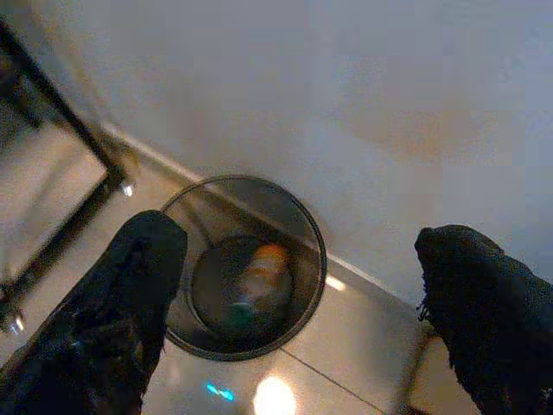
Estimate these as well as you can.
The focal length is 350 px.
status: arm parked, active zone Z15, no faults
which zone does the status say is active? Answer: The active zone is Z15.
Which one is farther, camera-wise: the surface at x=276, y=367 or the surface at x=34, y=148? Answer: the surface at x=34, y=148
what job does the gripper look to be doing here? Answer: It seems to be dropping trash into a bin or reaching in to pick it out.
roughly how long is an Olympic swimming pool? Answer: 50 metres
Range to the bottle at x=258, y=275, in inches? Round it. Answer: 25 in
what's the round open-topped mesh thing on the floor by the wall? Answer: A wastebasket
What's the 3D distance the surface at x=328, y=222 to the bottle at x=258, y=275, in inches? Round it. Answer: 9 in
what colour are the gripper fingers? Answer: Black
